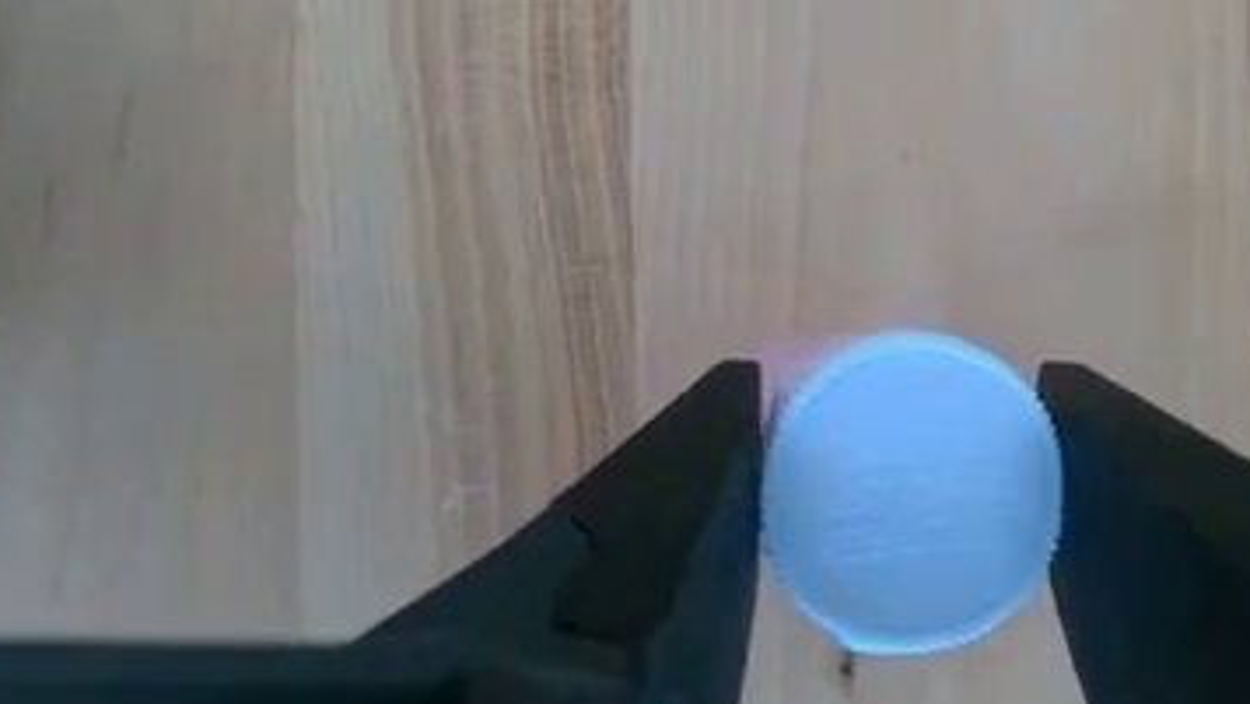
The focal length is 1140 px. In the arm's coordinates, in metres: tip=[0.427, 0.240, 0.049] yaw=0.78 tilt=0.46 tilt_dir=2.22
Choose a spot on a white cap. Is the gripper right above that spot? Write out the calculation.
White cap: pixel (915, 446)
Where the gripper would land: (897, 426)
Error right in the image ~ 0.000 m
Error up in the image ~ -0.001 m
Image right, in the arm's axes = (cos(yaw), sin(yaw)) = (cos(0.78), sin(0.78)) = (0.711, 0.703)
Image up, in the arm's axes = (-sin(yaw), cos(yaw)) = (-0.703, 0.711)
Move = error right * image right + error up * image up = 0.000 * (0.711, 0.703) + (-0.001) * (-0.703, 0.711) = (0.001, -0.001) m
New position = tip + move = (0.427, 0.240) + (0.001, -0.001) = (0.428, 0.239) m
Distance to move = sqrt(0.001**2 + (-0.001)**2) = 0.001 m
Lined up (within 0.02 m)? 0.001 < 0.02, so yes
